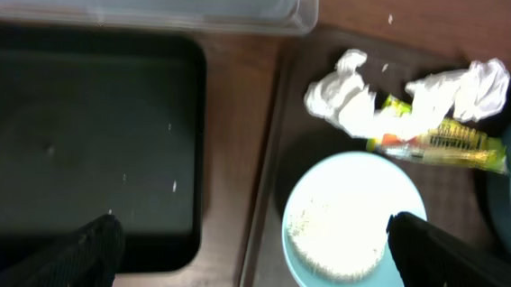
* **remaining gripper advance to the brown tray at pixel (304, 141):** 17 cm
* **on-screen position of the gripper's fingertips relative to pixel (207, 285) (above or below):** Above
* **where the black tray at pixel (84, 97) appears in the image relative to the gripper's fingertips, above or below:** Above
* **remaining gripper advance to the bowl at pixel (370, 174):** 13 cm
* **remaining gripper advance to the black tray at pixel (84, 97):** 17 cm
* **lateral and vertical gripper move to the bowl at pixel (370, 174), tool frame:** Right by 10 cm, then down by 7 cm
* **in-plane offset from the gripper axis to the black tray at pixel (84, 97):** Left by 15 cm, then down by 2 cm
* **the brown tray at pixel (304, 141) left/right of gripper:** Right
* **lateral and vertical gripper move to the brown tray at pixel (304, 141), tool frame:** Right by 5 cm, then down by 6 cm
